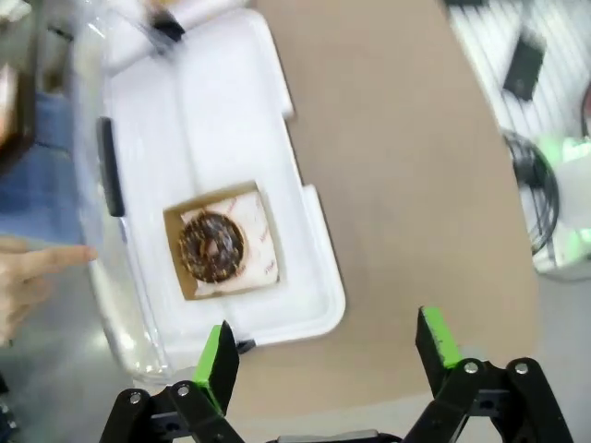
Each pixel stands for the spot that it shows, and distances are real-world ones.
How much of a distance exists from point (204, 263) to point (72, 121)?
1.227 feet

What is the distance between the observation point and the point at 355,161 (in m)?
0.402

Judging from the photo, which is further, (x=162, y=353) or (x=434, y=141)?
(x=162, y=353)

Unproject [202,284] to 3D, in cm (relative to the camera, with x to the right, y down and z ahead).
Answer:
(-12.2, 7.7, 42.8)

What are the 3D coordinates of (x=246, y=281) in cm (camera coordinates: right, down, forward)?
(-6.3, 7.1, 42.7)

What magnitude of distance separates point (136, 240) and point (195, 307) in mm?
141

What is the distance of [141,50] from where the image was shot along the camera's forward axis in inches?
17.81

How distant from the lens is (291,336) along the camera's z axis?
40.2 centimetres

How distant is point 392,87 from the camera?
38.8cm

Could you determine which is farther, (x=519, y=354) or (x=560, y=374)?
(x=560, y=374)

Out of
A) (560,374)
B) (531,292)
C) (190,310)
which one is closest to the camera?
(531,292)

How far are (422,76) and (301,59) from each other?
16.2 centimetres

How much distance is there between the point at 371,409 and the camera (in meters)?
0.415

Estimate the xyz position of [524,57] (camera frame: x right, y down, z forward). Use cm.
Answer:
(41.1, -30.2, 44.4)

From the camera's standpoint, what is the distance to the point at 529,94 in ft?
1.462

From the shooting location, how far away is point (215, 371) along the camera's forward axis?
0.112 metres

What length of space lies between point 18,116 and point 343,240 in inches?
18.70

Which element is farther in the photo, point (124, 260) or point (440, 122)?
point (124, 260)

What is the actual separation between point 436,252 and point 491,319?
4.78 inches

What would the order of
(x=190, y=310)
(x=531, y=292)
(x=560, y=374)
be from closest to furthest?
1. (x=531, y=292)
2. (x=190, y=310)
3. (x=560, y=374)

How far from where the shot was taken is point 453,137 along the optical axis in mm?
372

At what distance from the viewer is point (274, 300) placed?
421mm

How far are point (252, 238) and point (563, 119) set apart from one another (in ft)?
1.890
